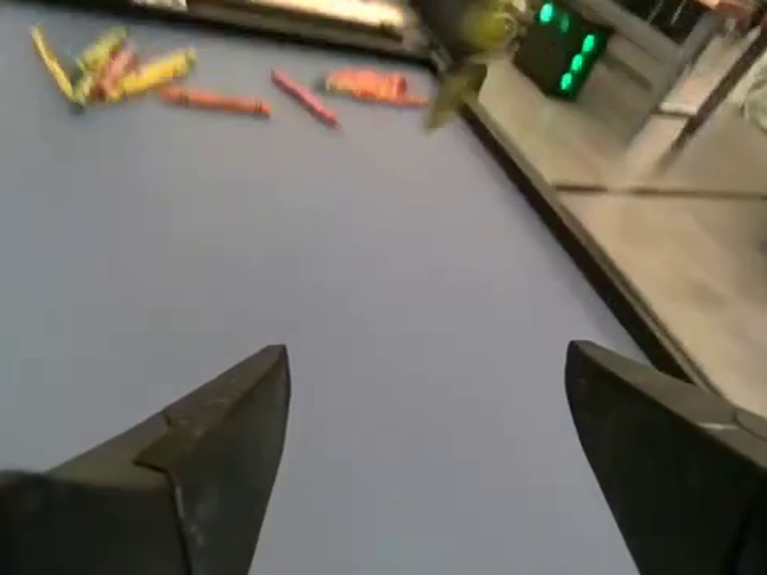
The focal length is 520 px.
To bring the tool in line with the red crayon near [304, 96], nudge it left.
In this image, the depth of the yellow crayon near [59, 74] is roughly 39 cm.
Centering the tool tip on the yellow crayon near [59, 74] calls for a sideways translation of 25 cm left.
In camera coordinates, the red crayon near [304, 96] has a depth of 49 cm.
